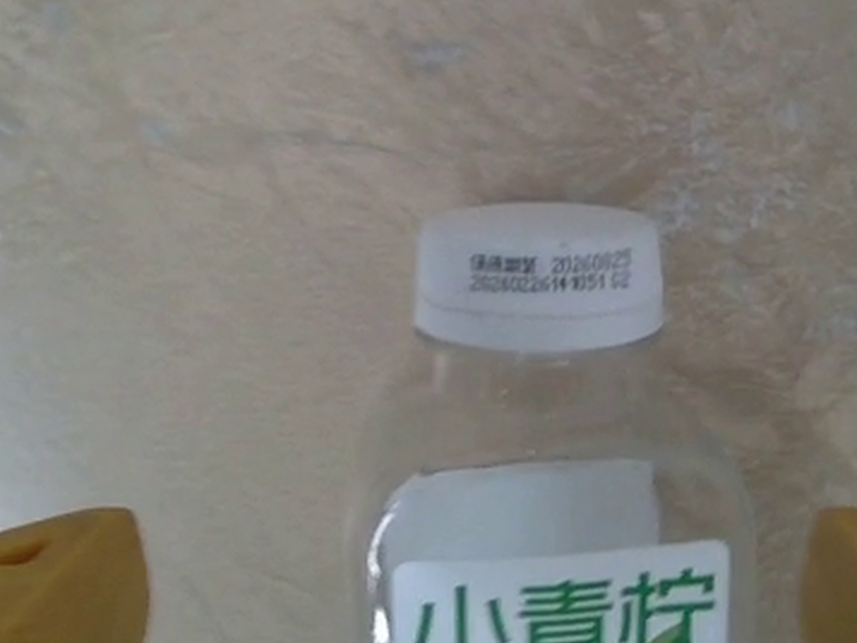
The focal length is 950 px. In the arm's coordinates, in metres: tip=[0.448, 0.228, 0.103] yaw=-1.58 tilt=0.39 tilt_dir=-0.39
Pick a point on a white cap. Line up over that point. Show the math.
White cap: at (517, 277)
Going straight down, the gripper lands at: (408, 342)
Error right in the image ≈ 0.013 m
Error up in the image ≈ 0.019 m
Image right, in the arm's axes = (cos(yaw), sin(yaw)) = (cos(-1.58), sin(-1.58)) = (-0.009, -1.000)
Image up, in the arm's axes = (-sin(yaw), cos(yaw)) = (1.000, -0.009)
Move = error right × image right + error up × image up = 0.013 × (-0.009, -1.000) + 0.019 × (1.000, -0.009) = (0.019, -0.013) m
Goal = tip + move = (0.448, 0.228) + (0.019, -0.013) = (0.467, 0.215) m
Distance to move = √(0.019² + (-0.013)²) = 0.023 m
Already lined up (within 0.02 m)? 0.023 ≥ 0.02, so no
